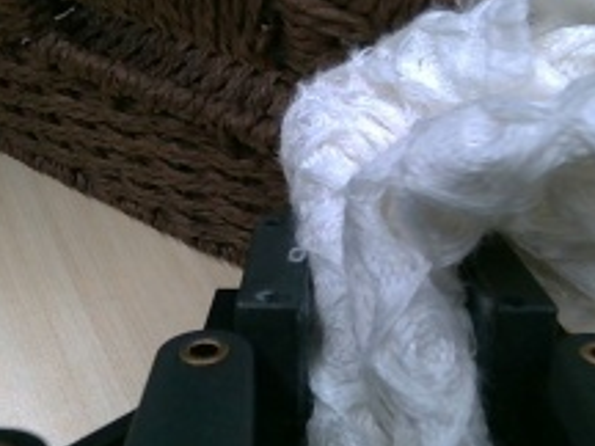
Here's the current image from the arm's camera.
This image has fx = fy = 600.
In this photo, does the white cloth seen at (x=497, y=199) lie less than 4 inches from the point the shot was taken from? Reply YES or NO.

YES

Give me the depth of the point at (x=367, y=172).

3.3 inches

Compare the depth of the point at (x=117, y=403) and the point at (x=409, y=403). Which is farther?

The point at (x=117, y=403)

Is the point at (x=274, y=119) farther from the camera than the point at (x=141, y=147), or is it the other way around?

The point at (x=141, y=147)

